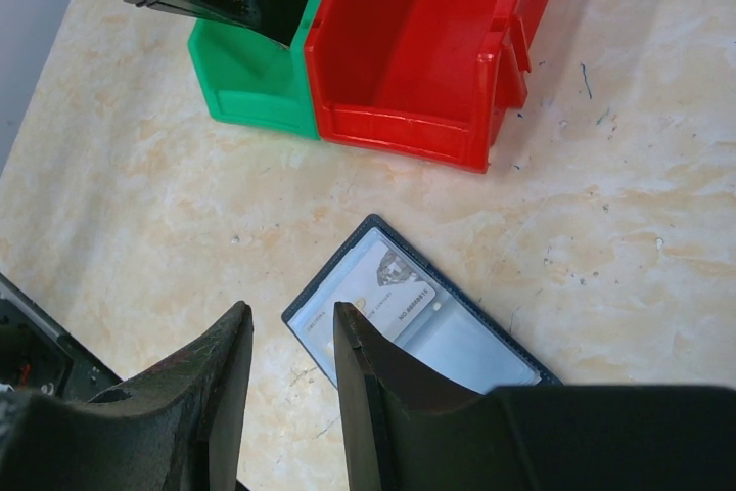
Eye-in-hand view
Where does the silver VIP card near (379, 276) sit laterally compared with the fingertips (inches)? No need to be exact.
right: 2 in
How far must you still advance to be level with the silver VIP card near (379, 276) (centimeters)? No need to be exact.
9 cm
